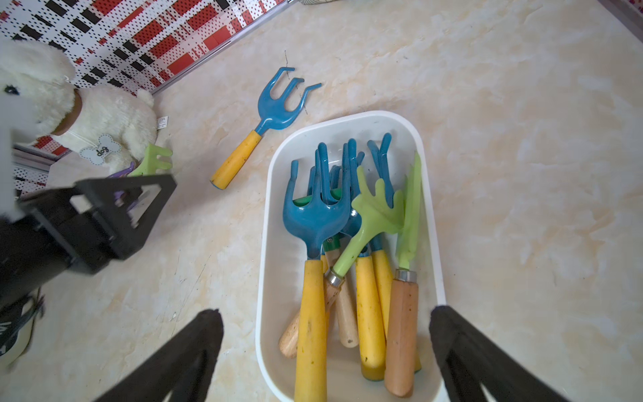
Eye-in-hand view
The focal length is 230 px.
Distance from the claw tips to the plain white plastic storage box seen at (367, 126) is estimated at 7.7 inches.
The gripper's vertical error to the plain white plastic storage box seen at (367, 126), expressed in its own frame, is 1.7 inches up.
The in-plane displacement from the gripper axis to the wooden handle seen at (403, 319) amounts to 2.5 inches right and 3.1 inches down.
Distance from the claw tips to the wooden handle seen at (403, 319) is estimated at 4.7 inches.
